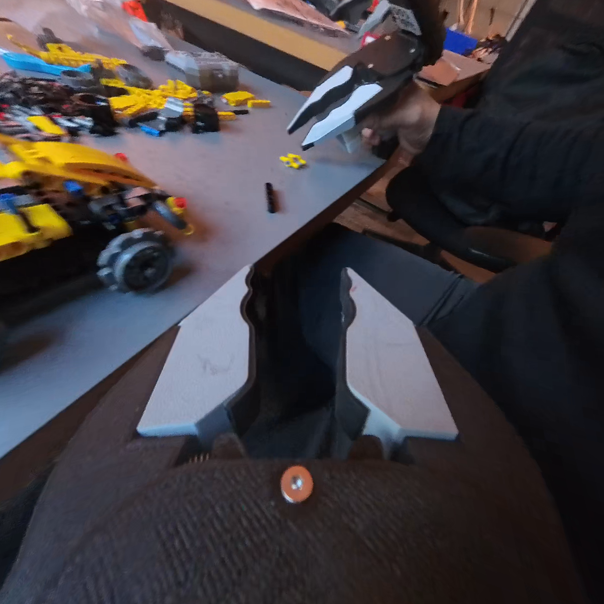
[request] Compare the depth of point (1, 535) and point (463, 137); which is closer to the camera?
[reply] Point (1, 535) is closest.
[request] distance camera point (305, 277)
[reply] I'd say 37.9 cm.
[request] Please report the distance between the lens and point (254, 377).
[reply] It's about 7.5 cm away.
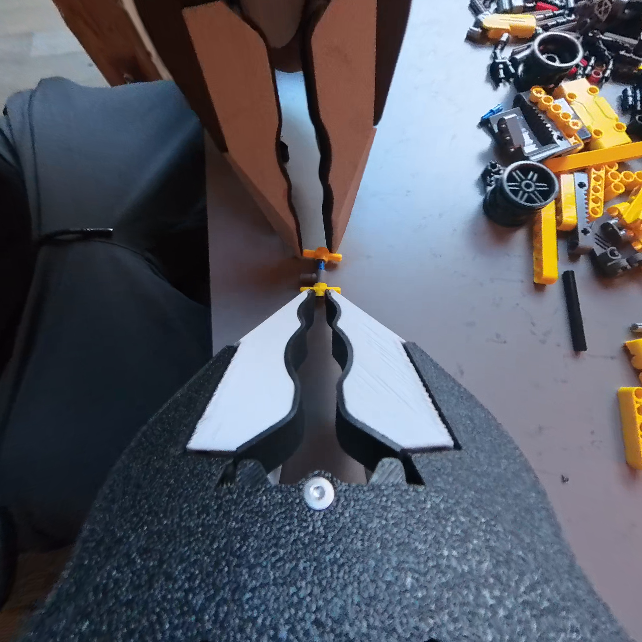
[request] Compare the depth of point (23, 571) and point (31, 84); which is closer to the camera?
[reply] Point (23, 571) is closest.
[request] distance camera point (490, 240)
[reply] I'd say 16.5 cm.
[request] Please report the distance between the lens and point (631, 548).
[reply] It's about 12.6 cm away.
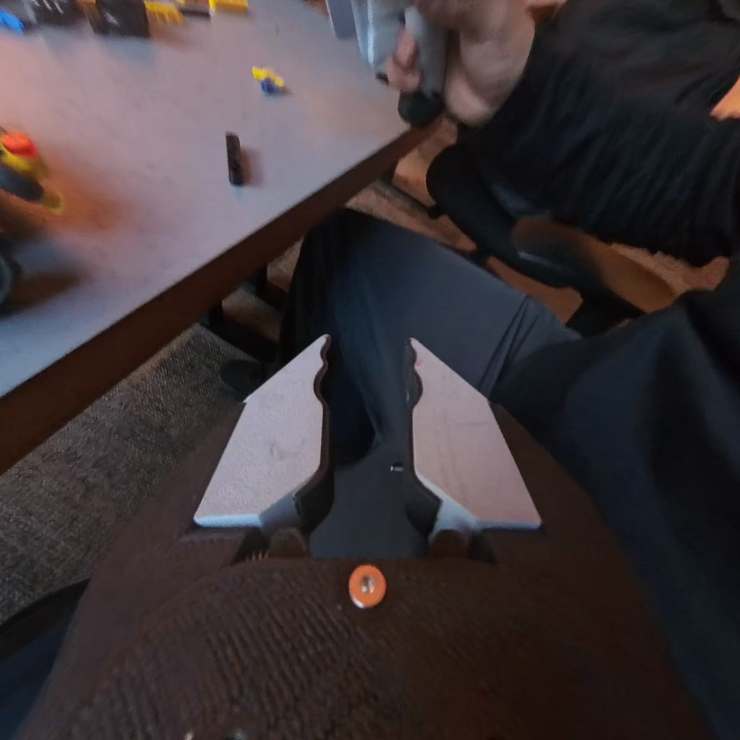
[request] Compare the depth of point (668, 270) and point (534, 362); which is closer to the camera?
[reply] Point (534, 362) is closest.
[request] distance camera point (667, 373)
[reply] I'd say 16.6 cm.
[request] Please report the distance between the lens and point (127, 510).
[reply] It's about 62.5 cm away.
